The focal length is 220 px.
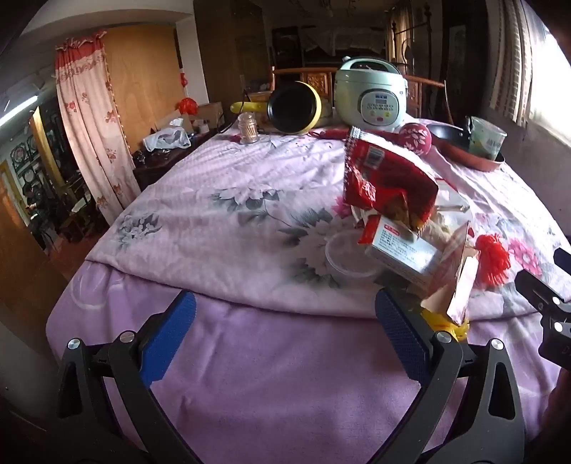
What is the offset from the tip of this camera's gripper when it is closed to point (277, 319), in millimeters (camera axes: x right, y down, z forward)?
(-8, 51, 63)

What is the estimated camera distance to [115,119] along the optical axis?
1.206 metres

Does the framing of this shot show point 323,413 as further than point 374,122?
No

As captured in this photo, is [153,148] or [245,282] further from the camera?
[153,148]

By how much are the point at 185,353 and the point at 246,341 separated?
0.063 metres

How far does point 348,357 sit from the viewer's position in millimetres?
156

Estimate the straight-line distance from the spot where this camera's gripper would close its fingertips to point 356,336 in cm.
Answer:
9.5

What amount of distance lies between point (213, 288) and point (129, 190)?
71.64 inches

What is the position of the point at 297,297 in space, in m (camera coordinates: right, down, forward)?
(0.011, 0.068, 0.209)

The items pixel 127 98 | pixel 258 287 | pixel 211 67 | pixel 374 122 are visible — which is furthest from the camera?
pixel 211 67

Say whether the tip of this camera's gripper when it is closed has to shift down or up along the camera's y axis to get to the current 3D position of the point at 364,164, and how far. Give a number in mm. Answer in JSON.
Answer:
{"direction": "up", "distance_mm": 92}

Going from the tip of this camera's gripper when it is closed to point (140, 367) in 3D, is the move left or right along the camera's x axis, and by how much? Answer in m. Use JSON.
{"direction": "left", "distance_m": 0.050}

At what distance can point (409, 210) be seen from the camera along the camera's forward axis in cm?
17.8

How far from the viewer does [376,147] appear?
6.86 inches

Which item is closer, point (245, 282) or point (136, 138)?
point (245, 282)

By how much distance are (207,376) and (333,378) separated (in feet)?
0.352

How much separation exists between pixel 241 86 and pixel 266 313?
2.445m

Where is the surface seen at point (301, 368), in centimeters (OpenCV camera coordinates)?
(1.2, 11.5, 15.3)

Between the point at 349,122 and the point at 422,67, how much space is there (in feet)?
7.421

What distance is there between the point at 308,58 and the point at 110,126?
177.71 inches

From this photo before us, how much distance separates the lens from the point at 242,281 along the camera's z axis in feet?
0.750

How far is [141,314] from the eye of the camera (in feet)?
0.671

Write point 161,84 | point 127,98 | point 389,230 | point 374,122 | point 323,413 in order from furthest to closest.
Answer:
point 161,84
point 127,98
point 374,122
point 389,230
point 323,413

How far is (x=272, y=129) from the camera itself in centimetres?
60.8

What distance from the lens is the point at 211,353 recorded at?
16.9 centimetres

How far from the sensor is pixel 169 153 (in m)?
1.630

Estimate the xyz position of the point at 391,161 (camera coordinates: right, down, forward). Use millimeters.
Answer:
(93, -59, 173)
